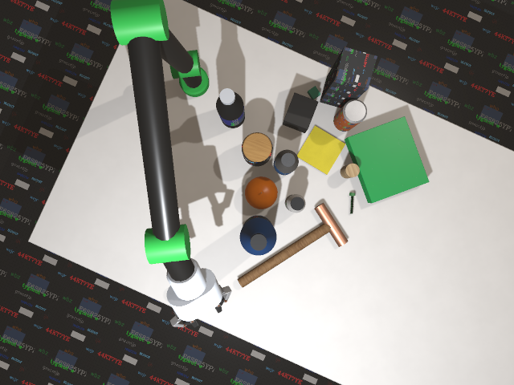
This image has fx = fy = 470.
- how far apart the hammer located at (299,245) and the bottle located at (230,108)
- roughly 37 centimetres
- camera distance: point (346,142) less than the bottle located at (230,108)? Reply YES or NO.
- NO
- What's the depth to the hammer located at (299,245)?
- roughly 113 centimetres
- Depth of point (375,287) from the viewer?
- roughly 115 centimetres
